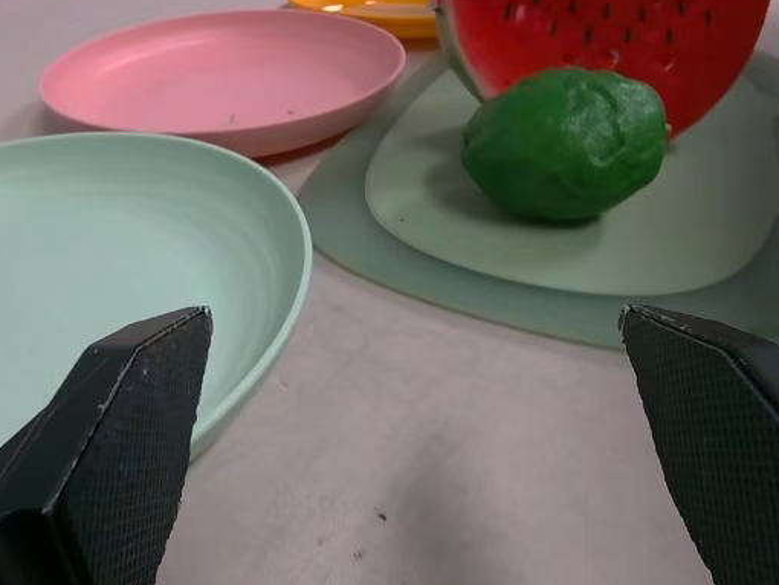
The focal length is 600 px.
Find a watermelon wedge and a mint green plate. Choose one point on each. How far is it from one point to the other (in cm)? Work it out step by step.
Watermelon wedge: pixel (672, 23), depth ≈ 24.3 cm
Mint green plate: pixel (20, 249), depth ≈ 22.1 cm
Offset in the image plane ≈ 27.0 cm
Depth offset = 24.3 − 22.1 = 2.2 cm
Distance = √(offset in the image plane² + depth offset²) = √(27.0² + 2.2²) = 27.1 cm
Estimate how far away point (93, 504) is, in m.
0.062
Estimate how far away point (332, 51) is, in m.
0.371
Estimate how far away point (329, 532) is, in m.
0.137
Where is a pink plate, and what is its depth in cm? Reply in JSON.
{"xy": [265, 81], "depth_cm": 34.8}
